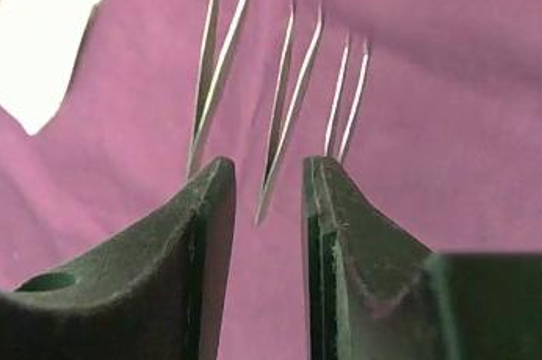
In the approach direction, what's the distance between the fingertips and the tweezers at pixel <213, 68>? Roughly is fine.
4 inches
Need to know: does aligning with the tweezers at pixel <213, 68> require a leftward move of the jaws? Reply YES or NO.
YES
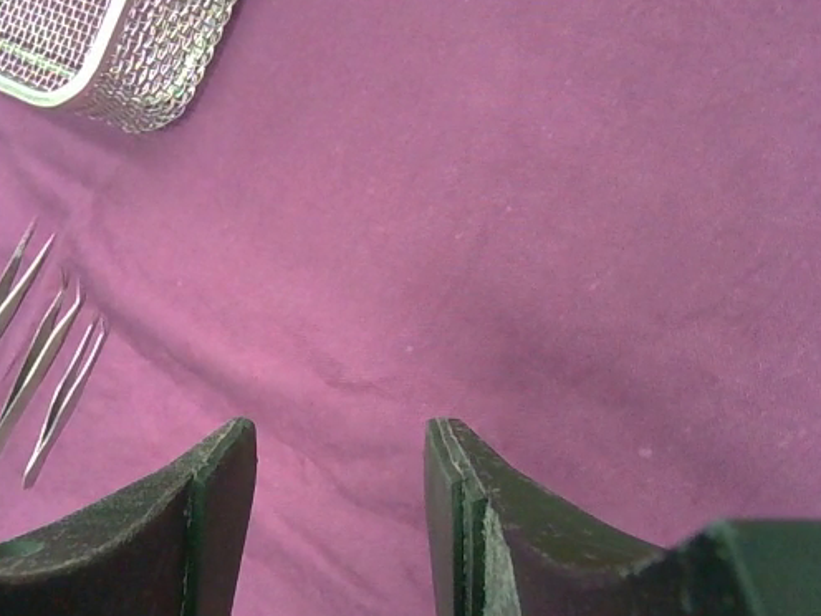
In the approach direction, what's the distance between the fingertips and the thin metal instrument at pixel <50, 333>? Roughly is fine.
6 inches
Need to know: does aligning with the thin metal instrument at pixel <50, 333> require a leftward move of the jaws? Reply YES or NO.
YES
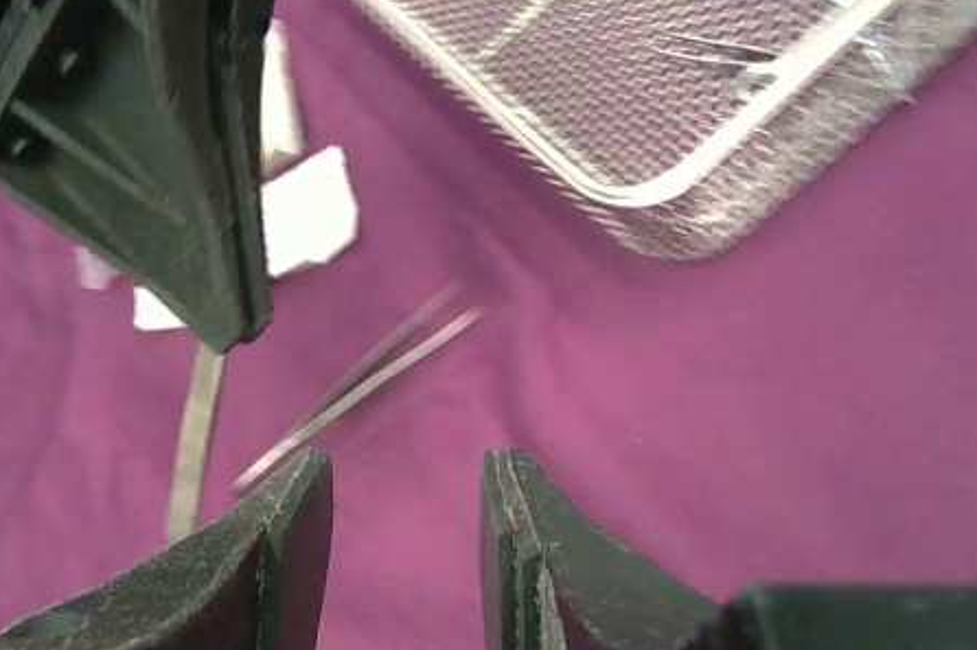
In the approach direction, what's the distance between the fingertips and the large purple cloth at pixel <899, 390>? Roughly is fine.
3 inches
Need to know: does aligning with the tweezers at pixel <377, 368> require a leftward move of the jaws? Reply YES or NO.
YES
